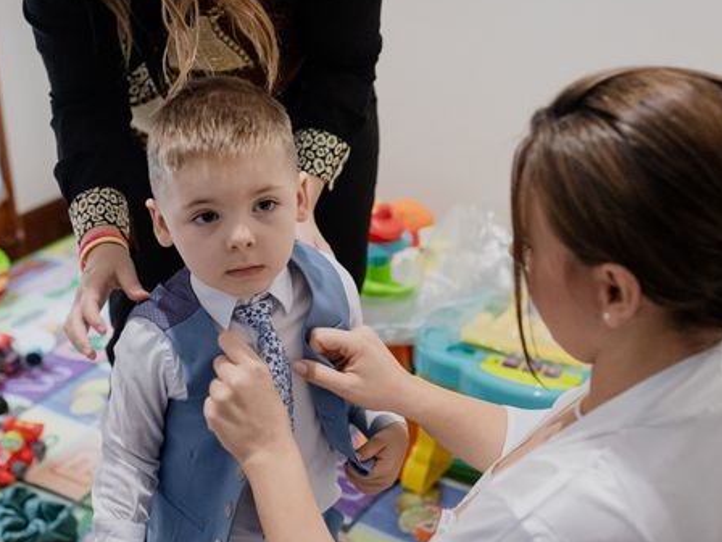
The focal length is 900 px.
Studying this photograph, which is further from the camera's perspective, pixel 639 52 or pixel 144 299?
pixel 639 52

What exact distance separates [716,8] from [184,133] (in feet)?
5.80

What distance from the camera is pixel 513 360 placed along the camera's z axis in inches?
78.2

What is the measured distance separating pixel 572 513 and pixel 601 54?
2.02 metres

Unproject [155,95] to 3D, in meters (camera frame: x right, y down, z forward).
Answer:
(-0.28, -0.24, 1.23)

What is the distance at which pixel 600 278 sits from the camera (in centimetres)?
68

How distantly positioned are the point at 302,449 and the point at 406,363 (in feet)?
3.70

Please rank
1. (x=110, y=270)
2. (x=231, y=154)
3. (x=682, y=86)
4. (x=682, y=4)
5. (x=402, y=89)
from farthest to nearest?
(x=402, y=89), (x=682, y=4), (x=110, y=270), (x=231, y=154), (x=682, y=86)

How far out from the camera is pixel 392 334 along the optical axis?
2.16m

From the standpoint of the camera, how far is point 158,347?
1.02 metres

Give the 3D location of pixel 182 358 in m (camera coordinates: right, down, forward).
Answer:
(-0.20, 0.10, 1.02)

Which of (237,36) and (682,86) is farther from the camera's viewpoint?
(237,36)

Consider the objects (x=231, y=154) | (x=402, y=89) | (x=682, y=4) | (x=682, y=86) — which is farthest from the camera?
(x=402, y=89)

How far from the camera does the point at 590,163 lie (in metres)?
0.66

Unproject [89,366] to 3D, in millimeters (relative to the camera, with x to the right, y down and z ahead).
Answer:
(-772, 272, 2513)

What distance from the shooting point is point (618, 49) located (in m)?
2.44

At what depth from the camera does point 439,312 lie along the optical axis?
222cm

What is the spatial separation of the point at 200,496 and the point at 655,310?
1.98 feet

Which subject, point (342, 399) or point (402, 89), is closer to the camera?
point (342, 399)

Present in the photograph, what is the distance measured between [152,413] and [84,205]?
0.32 meters

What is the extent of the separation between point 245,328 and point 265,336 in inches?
1.0

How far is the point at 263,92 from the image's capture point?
1.05 metres

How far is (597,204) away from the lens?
65 centimetres
